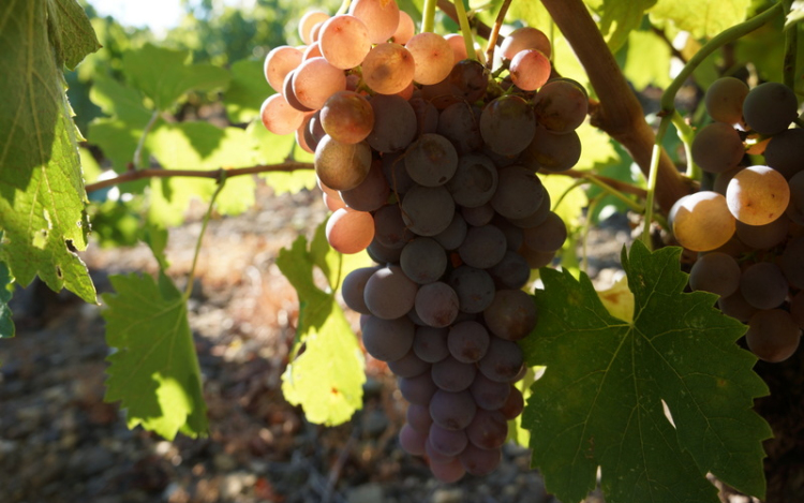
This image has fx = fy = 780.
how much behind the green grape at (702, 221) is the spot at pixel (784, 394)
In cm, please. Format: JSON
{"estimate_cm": 4.1}
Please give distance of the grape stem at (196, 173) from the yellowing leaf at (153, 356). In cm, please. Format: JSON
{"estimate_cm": 7.1}
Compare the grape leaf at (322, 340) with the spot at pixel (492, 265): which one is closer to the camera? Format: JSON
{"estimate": "spot at pixel (492, 265)"}
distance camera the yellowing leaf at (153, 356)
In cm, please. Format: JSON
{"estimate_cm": 29.4}
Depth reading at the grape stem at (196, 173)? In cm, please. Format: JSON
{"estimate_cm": 28.2}
